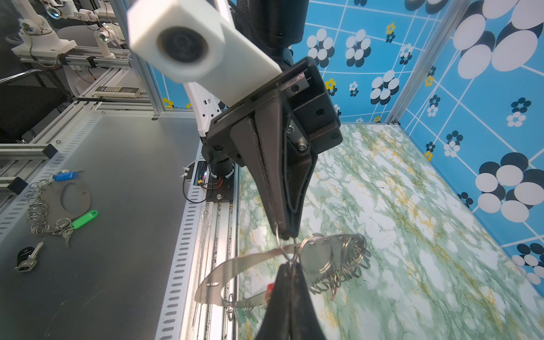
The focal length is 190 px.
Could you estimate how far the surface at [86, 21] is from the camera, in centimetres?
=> 81.5 cm
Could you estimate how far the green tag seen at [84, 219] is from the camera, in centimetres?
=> 42.9 cm
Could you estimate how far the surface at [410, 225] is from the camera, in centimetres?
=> 53.7 cm
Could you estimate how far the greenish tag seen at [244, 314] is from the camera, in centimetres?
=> 36.1 cm
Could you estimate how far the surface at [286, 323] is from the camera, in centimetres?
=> 6.0 cm
